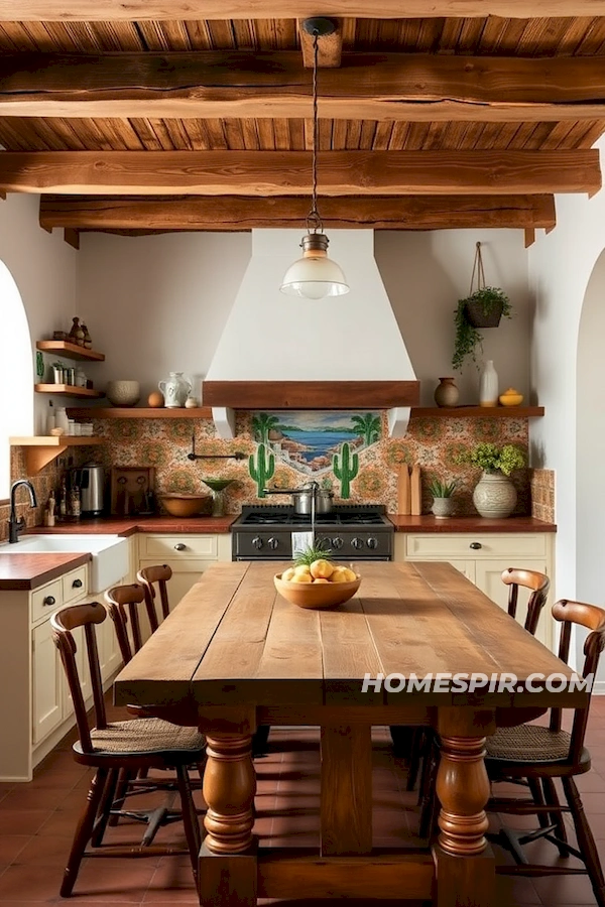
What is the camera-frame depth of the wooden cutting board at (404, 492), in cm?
575.0
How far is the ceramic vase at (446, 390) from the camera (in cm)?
562.9
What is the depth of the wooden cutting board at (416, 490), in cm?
570.7
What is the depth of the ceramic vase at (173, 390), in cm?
564.5
